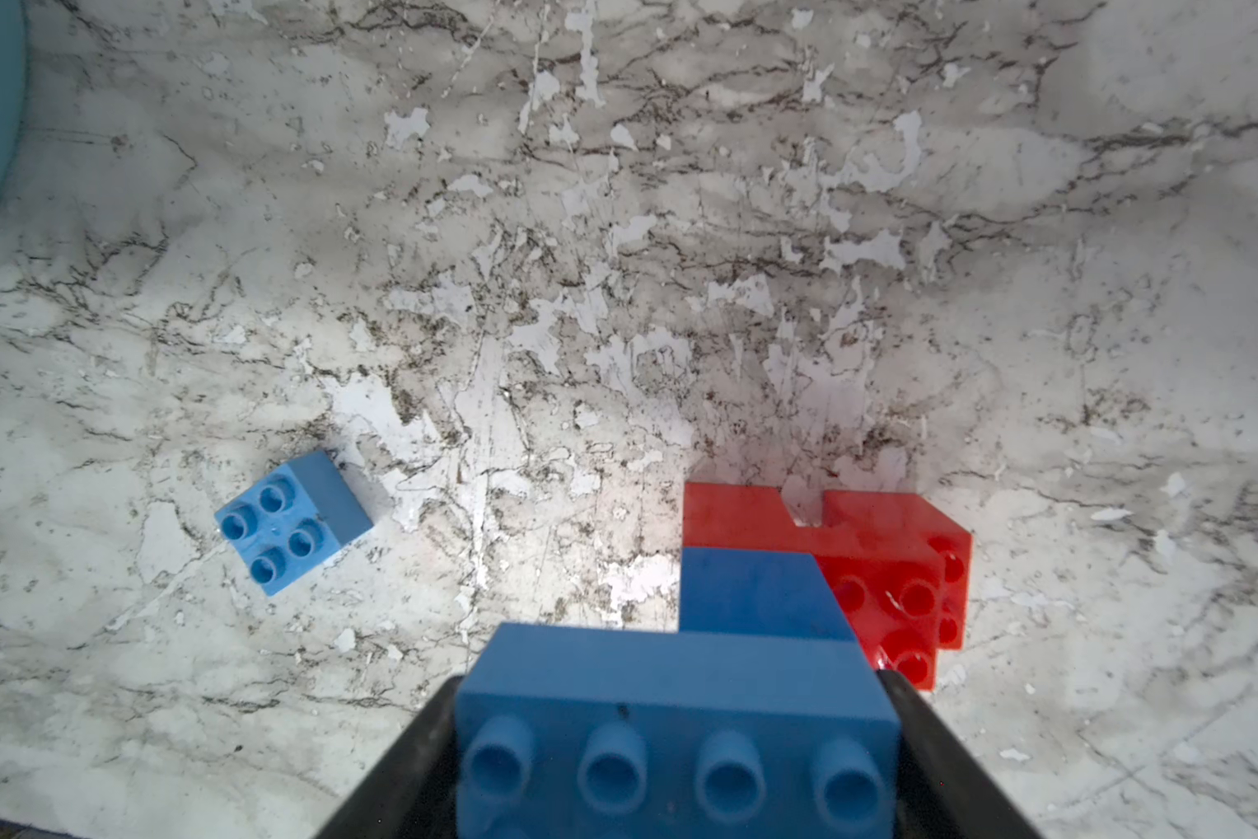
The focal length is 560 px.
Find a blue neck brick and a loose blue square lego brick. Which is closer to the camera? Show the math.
Blue neck brick: at (751, 588), depth ≈ 10.9 cm
Loose blue square lego brick: at (294, 520), depth ≈ 18.0 cm
Compare the depths: 10.9 < 18.0
Closer: blue neck brick
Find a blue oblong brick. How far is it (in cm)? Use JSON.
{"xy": [674, 674], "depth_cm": 7.2}
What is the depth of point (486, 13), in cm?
17.6
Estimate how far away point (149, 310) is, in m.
0.195
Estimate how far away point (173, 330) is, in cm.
19.5
